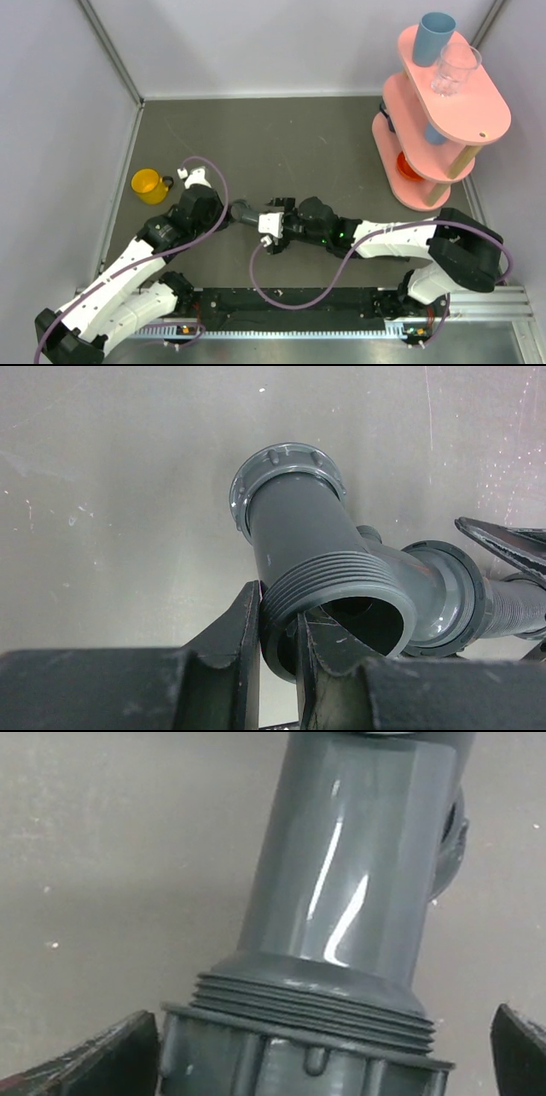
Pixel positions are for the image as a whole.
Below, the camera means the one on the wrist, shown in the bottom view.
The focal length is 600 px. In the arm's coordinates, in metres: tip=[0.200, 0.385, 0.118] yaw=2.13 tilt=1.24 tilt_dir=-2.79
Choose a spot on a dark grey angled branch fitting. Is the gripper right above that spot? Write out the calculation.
Dark grey angled branch fitting: pixel (352, 834)
Going straight down, the gripper lands at: (328, 1025)
Offset right in the picture ≈ -0.013 m, after correcting for the viewing angle (in raw pixels, the point is right of the landing spot)
Offset up in the picture ≈ 0.034 m
Picture right, in the arm's axes = (cos(yaw), sin(yaw)) = (cos(2.13), sin(2.13)) = (-0.531, 0.848)
Picture up, in the arm's axes = (-sin(yaw), cos(yaw)) = (-0.848, -0.531)
Move = offset right × picture right + offset up × picture up = -0.013 × (-0.531, 0.848) + 0.034 × (-0.848, -0.531) = (-0.022, -0.029) m
Target = tip + move = (0.200, 0.385) + (-0.022, -0.029) = (0.178, 0.356) m
Length of the move = √((-0.022)² + (-0.029)²) = 0.036 m
Lined up (within 0.02 m)? 0.036 ≥ 0.02, so no
